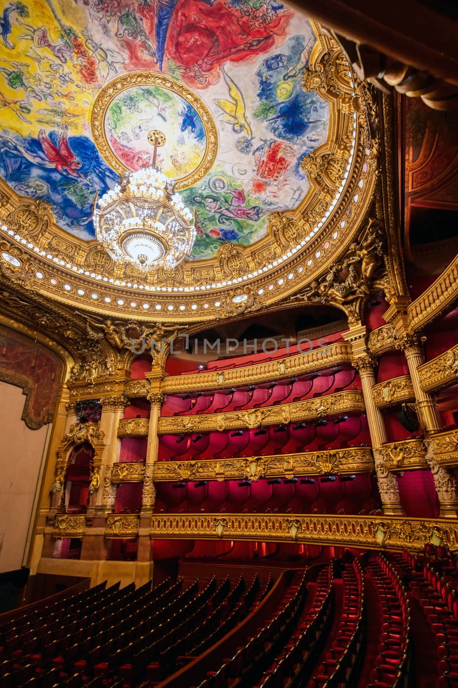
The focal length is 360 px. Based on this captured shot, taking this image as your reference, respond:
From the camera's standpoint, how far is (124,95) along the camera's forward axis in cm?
1043

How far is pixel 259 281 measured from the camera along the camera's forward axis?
13.5 meters

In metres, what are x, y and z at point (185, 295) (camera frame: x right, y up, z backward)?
(-1.75, 1.93, -14.32)

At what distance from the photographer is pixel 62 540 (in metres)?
12.6

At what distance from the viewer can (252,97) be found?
9.99 m

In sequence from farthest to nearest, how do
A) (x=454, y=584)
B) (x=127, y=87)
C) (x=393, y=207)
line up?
(x=127, y=87) → (x=393, y=207) → (x=454, y=584)

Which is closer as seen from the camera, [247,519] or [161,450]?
[247,519]

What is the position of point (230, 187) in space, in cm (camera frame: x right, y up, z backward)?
(6, 541, -1241)

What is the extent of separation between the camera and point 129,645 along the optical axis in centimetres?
420

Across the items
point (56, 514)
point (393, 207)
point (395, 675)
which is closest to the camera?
point (395, 675)

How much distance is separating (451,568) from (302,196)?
34.8 ft

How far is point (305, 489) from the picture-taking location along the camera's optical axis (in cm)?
1162

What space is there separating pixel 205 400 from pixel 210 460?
10.3ft

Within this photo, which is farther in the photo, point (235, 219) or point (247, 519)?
point (235, 219)

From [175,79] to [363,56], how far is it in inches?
420

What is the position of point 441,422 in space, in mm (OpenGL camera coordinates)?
(4704, -1747, -7957)

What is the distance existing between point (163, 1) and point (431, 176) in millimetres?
7454

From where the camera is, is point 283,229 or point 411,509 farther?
point 283,229

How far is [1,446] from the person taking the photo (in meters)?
11.6

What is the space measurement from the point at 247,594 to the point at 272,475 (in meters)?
4.63

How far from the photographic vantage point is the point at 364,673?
3027 mm

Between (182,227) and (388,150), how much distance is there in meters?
5.09

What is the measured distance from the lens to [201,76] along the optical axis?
391 inches
